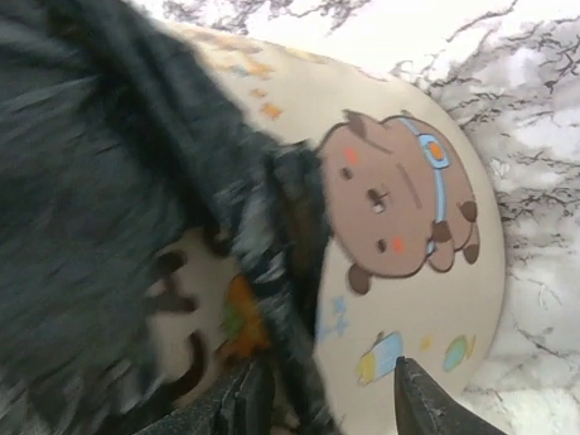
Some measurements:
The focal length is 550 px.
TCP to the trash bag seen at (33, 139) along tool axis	2.3 cm
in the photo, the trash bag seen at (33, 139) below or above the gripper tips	above
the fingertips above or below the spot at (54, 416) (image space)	above
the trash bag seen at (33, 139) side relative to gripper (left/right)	left
